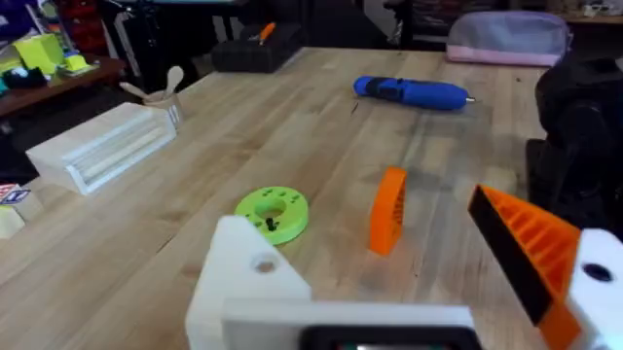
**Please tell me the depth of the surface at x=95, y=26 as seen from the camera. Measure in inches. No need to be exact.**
141 inches

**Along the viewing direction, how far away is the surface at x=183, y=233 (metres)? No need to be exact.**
0.44 metres

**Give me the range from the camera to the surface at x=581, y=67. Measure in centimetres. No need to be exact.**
34 centimetres

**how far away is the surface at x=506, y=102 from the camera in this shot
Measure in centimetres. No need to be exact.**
63 centimetres

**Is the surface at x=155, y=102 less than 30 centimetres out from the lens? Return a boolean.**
false

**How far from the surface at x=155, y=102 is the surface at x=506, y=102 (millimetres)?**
631 millimetres

